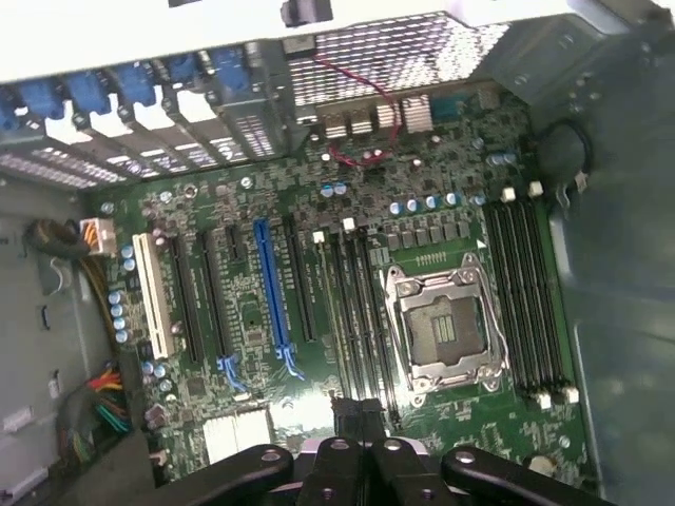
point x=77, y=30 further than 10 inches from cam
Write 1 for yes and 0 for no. 0
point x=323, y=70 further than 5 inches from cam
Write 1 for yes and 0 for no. 1
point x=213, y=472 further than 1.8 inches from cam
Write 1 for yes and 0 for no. 1
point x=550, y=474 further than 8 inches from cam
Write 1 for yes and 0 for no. 1
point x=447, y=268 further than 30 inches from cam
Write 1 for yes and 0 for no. 0
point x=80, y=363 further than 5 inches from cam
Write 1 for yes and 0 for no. 1
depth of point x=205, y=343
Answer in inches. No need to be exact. 12 inches.
